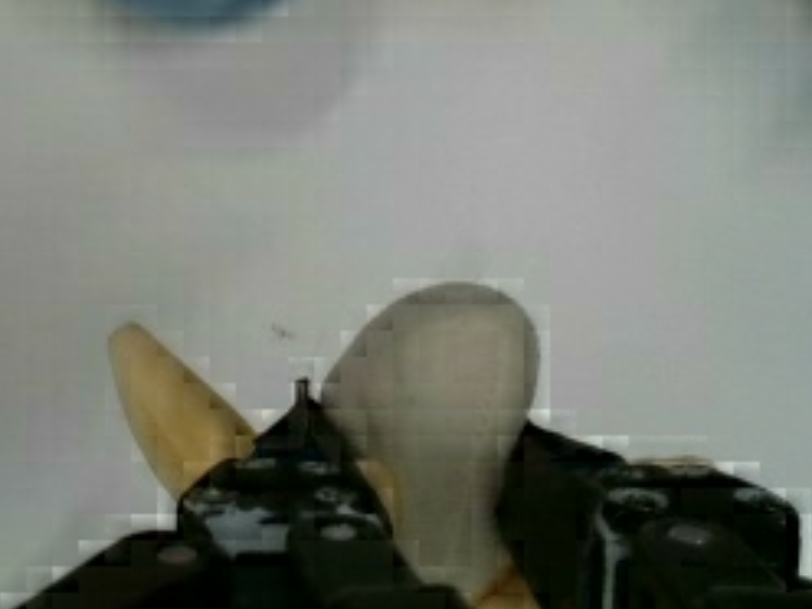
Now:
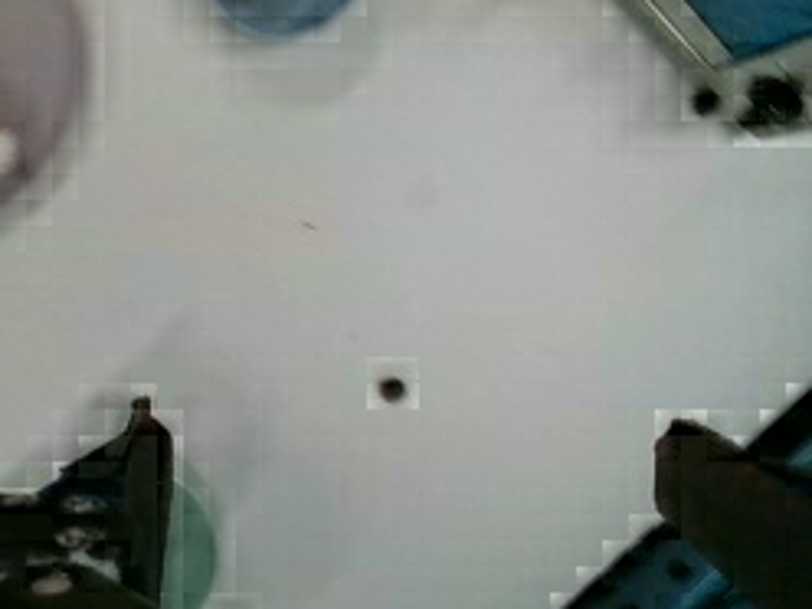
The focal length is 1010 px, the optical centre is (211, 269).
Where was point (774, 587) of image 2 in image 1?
on the gripper
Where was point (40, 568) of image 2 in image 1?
on the gripper
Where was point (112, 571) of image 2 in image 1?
on the gripper
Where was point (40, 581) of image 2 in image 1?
on the gripper
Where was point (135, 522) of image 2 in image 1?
on the gripper
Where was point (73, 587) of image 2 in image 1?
on the gripper
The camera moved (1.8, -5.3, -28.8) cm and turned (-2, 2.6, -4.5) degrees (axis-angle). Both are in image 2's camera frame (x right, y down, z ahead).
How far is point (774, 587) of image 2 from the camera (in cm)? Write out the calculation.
Same point in image 1: it moves with the camera, so can't triangulate
Depth ≈ 13.3 cm
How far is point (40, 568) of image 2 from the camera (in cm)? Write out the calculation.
Same point in image 1: it moves with the camera, so can't triangulate
Depth ≈ 10.3 cm
